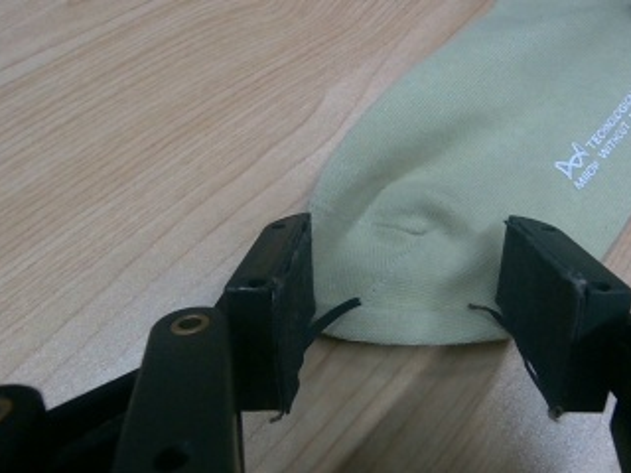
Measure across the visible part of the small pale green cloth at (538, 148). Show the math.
Physical span ~ 7.8 cm
Endpoints: (451, 42), (613, 239)
Span in pixels = sqrt((613 - 451)**2 + (239 - 42)**2) = 255 px
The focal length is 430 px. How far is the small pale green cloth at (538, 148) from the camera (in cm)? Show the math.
Depth = focal length * physical span / span in pixels = 430 * 7.8 / 255 = 13.2 cm
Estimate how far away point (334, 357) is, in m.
0.103
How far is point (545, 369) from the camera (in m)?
0.077
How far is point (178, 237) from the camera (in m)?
0.115
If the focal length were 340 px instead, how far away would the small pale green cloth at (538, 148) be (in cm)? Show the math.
Depth = focal length * physical span / span in pixels = 340 * 7.8 / 255 = 10.4 cm
